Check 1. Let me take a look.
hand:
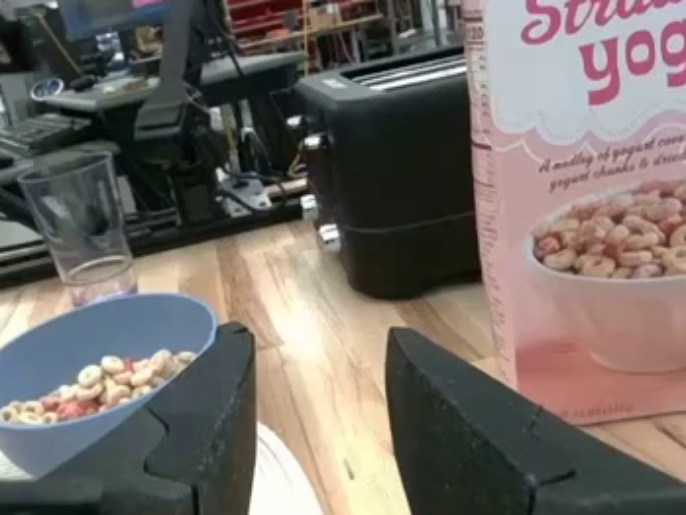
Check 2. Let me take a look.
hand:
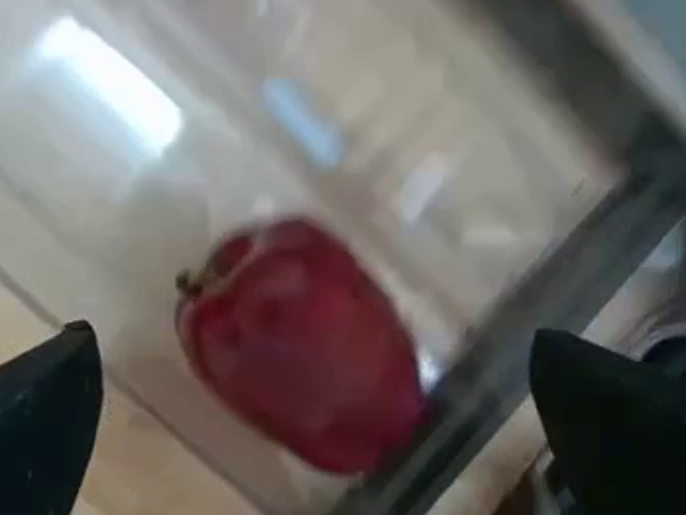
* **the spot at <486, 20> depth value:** 0.264m
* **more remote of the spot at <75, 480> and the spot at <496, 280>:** the spot at <496, 280>
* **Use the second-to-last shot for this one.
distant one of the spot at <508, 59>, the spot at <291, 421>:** the spot at <291, 421>
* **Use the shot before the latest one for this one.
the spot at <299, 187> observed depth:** 0.761m
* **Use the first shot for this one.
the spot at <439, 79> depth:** 0.467m
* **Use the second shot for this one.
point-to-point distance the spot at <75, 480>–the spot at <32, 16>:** 0.190m
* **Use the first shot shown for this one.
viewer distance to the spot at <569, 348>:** 0.338m
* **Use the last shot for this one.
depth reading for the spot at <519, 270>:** 0.275m
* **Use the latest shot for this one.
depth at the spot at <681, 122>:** 0.291m
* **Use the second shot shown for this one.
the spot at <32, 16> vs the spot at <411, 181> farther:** the spot at <411, 181>
